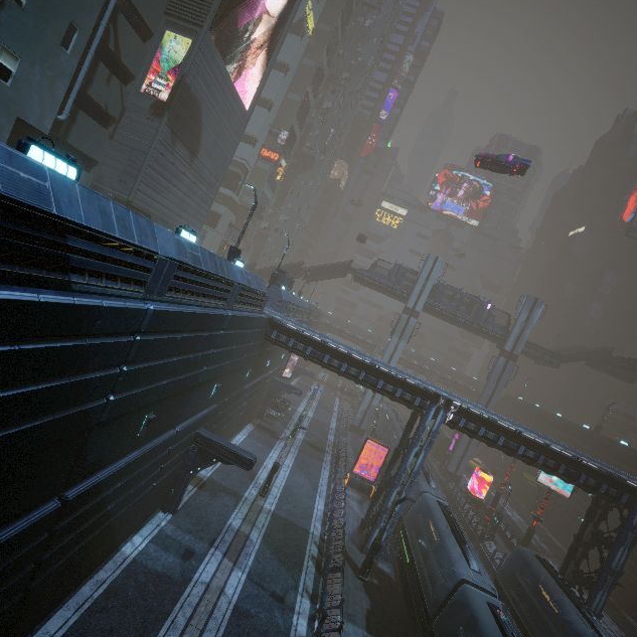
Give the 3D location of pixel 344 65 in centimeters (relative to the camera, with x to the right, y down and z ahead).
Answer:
(556, -5399, 6871)

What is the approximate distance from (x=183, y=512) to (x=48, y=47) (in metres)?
24.3

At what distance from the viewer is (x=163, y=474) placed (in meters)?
15.7

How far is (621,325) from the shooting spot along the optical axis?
221ft

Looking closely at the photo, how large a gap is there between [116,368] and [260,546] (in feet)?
50.4

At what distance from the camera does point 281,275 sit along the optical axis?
3397 cm

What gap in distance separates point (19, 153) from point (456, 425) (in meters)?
23.6

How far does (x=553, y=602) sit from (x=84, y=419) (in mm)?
24969

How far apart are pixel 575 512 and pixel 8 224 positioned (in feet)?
181

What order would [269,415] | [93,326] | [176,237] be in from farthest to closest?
[269,415], [176,237], [93,326]

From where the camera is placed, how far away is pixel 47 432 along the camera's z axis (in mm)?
7324

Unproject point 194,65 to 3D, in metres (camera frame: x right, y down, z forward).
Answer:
(-8.20, -16.71, 21.28)

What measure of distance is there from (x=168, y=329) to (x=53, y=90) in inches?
595

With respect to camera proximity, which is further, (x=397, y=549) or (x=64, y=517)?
(x=397, y=549)

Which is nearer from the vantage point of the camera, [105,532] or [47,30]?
[105,532]

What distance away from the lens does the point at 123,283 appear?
8.29 meters

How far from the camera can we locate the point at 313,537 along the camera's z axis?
69.4 ft

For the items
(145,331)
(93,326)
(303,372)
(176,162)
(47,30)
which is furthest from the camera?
(303,372)

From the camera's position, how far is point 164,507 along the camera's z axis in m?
17.7

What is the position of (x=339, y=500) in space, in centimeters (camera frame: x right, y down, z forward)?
(167, 1452, 2570)

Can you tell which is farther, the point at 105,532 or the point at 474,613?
the point at 474,613

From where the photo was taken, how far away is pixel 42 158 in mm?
6720

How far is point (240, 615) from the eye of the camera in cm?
1429
